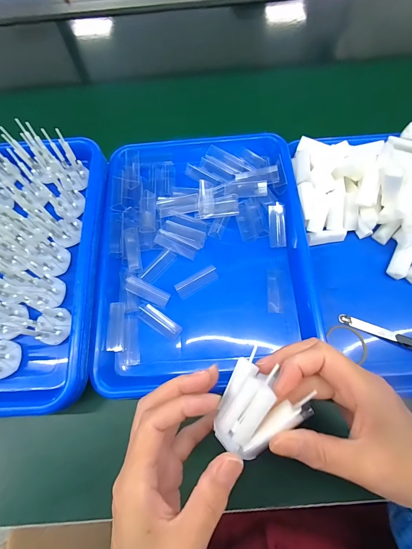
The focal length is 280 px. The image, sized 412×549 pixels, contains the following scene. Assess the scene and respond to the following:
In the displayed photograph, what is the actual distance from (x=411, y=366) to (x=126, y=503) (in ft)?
1.008

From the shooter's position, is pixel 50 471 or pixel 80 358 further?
pixel 50 471

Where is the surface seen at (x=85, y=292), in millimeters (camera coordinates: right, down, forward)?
(-132, 19, 303)

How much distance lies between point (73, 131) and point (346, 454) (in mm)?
1934

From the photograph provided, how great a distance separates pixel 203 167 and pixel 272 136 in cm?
10.3

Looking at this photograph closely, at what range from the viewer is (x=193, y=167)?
39.8 cm

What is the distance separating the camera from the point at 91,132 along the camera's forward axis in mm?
1621

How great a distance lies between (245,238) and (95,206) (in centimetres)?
19.1

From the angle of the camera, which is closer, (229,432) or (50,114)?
(229,432)

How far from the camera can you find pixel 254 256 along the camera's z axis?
348mm

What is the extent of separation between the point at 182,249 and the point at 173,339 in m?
0.111

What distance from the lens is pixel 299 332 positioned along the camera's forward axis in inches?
12.47

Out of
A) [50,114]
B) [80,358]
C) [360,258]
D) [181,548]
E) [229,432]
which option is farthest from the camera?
[50,114]

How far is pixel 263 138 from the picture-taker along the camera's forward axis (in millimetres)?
385

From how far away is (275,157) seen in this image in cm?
38.1

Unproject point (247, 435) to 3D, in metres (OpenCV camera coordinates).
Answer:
(0.030, 0.113, 0.196)

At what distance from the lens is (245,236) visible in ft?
1.158

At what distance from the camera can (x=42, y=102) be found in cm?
138.6

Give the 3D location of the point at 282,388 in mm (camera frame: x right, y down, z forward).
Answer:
(53, 79, 194)

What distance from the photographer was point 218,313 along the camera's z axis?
13.21 inches

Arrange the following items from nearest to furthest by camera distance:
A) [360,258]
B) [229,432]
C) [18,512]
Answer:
[229,432], [360,258], [18,512]

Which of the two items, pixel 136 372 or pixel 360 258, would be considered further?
pixel 360 258

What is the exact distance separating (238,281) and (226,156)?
18.0cm
